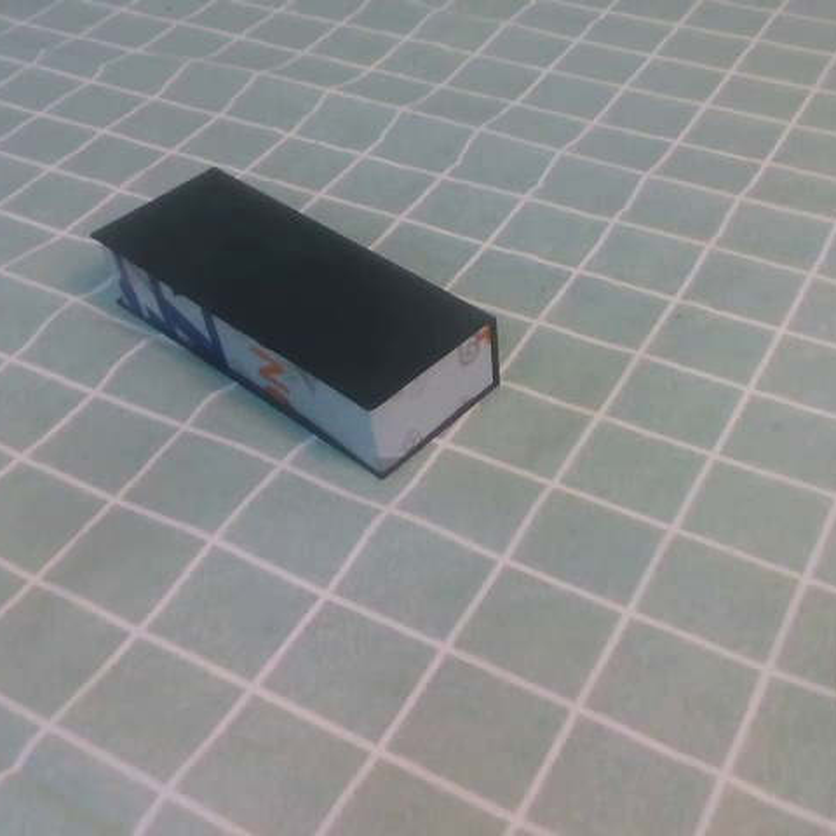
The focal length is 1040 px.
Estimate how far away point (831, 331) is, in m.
0.448
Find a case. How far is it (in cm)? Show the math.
Location: (284, 307)
Opposite edges: (244, 385), (342, 238)
Size in the image = √((342 − 244)² + (385 − 238)²) = 177 px
Real size ≈ 7.5 cm
Distance from the camera = focal length × real size / size in the image = 1040 × 7.5 / 177 = 44.1 cm
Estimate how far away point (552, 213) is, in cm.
51.7
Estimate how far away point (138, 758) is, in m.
0.322
